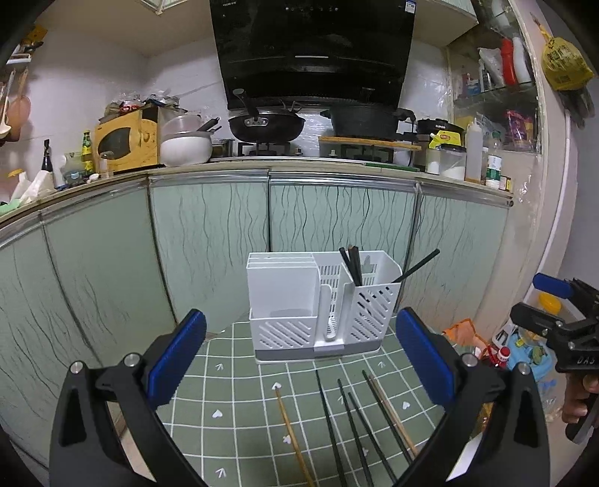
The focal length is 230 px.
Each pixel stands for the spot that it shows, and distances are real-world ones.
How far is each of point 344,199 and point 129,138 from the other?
37.94 inches

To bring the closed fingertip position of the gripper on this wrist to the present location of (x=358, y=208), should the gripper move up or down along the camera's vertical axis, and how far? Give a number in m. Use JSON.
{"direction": "up", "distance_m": 0.151}

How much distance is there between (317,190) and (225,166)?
11.07 inches

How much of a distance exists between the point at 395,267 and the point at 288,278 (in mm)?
176

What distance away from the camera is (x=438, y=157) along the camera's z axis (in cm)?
66.5

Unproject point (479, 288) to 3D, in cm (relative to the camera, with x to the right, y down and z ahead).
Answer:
(72.4, 16.2, 70.7)

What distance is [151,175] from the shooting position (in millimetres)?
652

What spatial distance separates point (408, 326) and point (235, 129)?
0.909m

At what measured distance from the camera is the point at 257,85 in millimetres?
920

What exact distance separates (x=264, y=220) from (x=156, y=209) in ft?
1.329

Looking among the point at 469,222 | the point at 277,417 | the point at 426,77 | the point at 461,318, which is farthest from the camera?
the point at 426,77

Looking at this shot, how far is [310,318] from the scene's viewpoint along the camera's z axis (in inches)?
13.33

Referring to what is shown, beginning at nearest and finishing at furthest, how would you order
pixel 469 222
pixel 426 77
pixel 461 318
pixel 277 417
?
1. pixel 277 417
2. pixel 469 222
3. pixel 461 318
4. pixel 426 77

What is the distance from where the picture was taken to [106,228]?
1.627 ft

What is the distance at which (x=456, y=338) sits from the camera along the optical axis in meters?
0.658

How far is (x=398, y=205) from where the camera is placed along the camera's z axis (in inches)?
25.04

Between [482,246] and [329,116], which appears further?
[329,116]

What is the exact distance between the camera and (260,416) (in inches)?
10.65

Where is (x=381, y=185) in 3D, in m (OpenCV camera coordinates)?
(0.236, -0.181, 0.620)

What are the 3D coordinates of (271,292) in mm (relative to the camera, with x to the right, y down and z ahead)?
(-41, 66, 339)

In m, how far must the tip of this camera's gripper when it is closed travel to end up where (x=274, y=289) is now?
0.211

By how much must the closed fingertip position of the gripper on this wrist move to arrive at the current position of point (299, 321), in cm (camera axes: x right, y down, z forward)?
(0.1, 7.7, 21.0)

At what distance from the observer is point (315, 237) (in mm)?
696

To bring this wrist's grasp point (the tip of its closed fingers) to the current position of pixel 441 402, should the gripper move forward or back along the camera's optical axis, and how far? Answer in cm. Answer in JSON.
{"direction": "back", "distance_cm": 7.4}

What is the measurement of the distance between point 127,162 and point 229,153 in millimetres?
512

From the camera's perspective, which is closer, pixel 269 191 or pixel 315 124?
pixel 269 191
